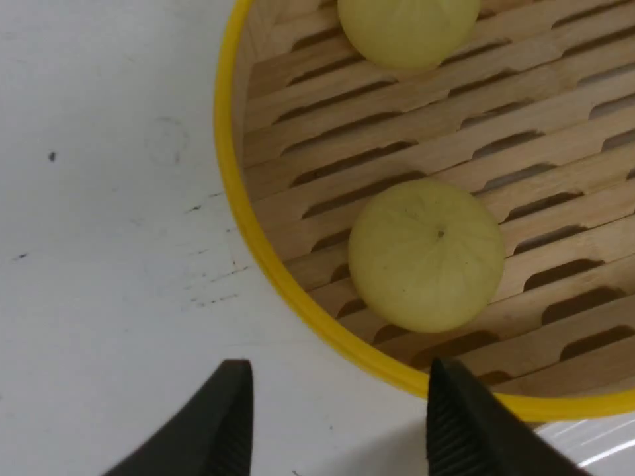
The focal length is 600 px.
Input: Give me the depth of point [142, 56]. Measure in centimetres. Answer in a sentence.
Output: Its depth is about 29.6 cm.
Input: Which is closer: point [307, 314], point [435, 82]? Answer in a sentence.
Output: Point [307, 314] is in front.
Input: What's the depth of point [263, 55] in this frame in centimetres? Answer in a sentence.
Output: The depth is 25.9 cm.
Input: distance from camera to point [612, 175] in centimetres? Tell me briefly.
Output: About 24.2 cm.
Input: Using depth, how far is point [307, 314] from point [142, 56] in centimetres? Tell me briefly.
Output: 16.5 cm or so.
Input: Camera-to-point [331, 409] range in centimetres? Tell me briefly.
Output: Roughly 25.4 cm.
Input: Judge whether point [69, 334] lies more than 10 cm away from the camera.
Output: yes
